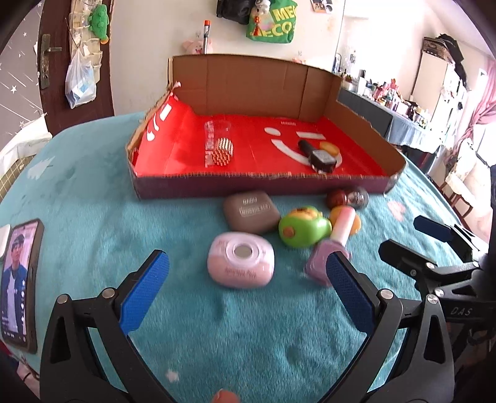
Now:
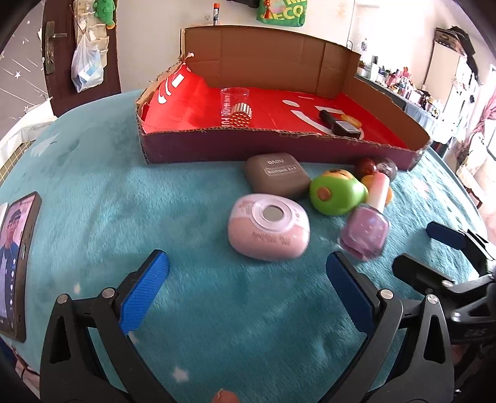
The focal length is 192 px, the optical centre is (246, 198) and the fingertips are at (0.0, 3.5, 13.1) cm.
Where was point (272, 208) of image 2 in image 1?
[242, 247]
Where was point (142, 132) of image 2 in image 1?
[133, 175]
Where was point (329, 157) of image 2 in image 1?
[302, 191]
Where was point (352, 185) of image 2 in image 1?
[315, 224]
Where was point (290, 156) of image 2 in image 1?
[264, 194]
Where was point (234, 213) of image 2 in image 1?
[211, 251]
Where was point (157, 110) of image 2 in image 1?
[146, 149]
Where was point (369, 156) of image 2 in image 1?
[341, 186]
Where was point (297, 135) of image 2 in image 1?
[269, 177]
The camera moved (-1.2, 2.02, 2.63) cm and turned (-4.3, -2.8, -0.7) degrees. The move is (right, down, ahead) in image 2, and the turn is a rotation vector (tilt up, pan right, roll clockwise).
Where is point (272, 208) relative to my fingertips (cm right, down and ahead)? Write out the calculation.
In image 1: (242, 247)
Lens distortion: too large to triangulate
Depth ≈ 11.8 cm
Right of the camera = (x - centre x) · depth / focal length = (272 - 246) · 11.8 / 192 = 1.6 cm
Down from the camera = (y - centre y) · depth / focal length = (208 - 198) · 11.8 / 192 = 0.6 cm
Offset = (right, down, depth) - fingertips = (1.6, 0.6, 11.8) - (0.0, 3.5, 13.1) = (1.6, -2.9, -1.3) cm
Would the fingertips close on that exact spot? no
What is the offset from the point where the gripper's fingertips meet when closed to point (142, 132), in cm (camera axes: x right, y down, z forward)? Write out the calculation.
In image 1: (133, 175)
Lens distortion: too large to triangulate
Depth ≈ 13.7 cm
Right of the camera ≈ -8.7 cm
Down from the camera ≈ -5.5 cm
Offset = (right, down, depth) - fingertips = (-8.7, -5.5, 13.7) - (0.0, 3.5, 13.1) = (-8.7, -9.0, 0.6) cm
Would the fingertips close on that exact spot? no
